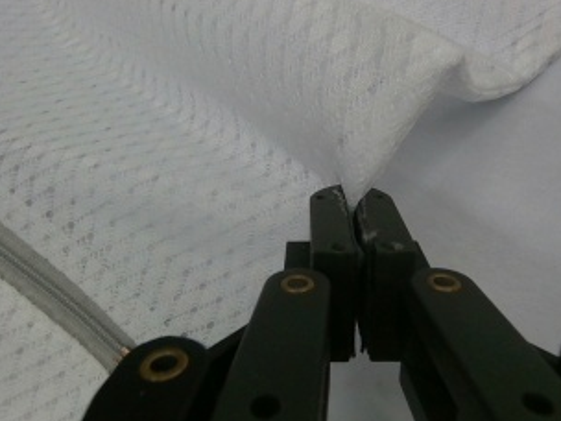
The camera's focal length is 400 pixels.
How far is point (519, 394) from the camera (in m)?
0.048
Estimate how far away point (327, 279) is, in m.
0.071
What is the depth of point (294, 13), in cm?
13.2
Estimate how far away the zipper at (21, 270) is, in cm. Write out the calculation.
Physical size ≈ 1.3 cm
Endpoints: (11, 283), (36, 253)
Size in the image = √((36 - 11)² + (283 - 253)²) = 39 px
Depth = focal length · physical size / size in the image = 400 · 1.3 / 39 = 13.3 cm
